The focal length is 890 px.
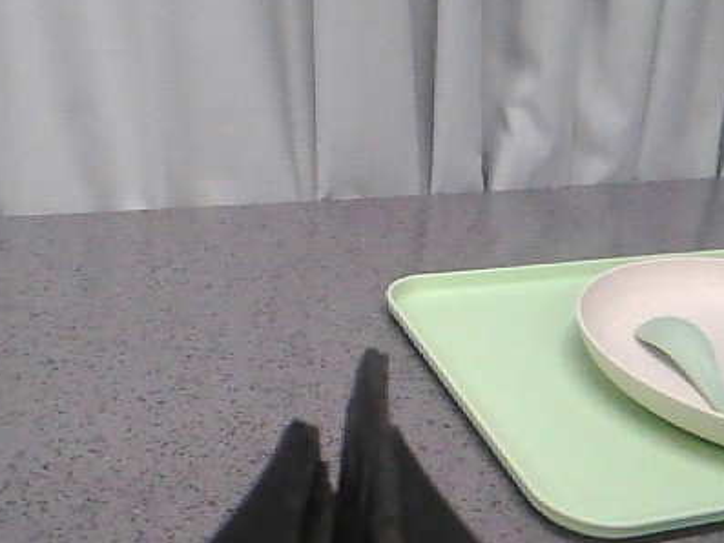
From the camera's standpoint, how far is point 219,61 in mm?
729

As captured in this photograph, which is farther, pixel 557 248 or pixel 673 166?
pixel 673 166

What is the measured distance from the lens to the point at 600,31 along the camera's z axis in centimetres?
82.7

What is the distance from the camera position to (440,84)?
2.591 ft

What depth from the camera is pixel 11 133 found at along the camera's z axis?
0.705 metres

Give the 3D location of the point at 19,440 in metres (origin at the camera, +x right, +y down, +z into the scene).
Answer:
(-0.170, 0.084, 0.442)

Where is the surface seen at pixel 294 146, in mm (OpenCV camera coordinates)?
(-59, -109, 781)

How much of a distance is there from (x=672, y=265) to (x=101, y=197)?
454 mm

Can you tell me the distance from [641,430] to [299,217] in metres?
0.371

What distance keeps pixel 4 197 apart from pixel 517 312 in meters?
0.422

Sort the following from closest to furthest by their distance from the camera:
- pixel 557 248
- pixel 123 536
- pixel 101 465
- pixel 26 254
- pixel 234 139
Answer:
pixel 123 536, pixel 101 465, pixel 26 254, pixel 557 248, pixel 234 139

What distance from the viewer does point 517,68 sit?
820 millimetres

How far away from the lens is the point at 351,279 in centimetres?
64.0

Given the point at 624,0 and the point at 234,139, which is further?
the point at 624,0

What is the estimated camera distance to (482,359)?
0.535 metres

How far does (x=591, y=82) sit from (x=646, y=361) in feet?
1.301

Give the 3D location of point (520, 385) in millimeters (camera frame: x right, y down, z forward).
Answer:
(90, 65, 508)

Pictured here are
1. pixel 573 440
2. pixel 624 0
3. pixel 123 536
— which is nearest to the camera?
pixel 123 536

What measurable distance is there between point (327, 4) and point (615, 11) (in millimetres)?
274

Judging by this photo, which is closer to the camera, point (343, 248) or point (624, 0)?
point (343, 248)

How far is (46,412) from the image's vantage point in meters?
0.466

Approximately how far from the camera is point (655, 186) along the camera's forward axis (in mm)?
877

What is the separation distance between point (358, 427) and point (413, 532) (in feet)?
0.101
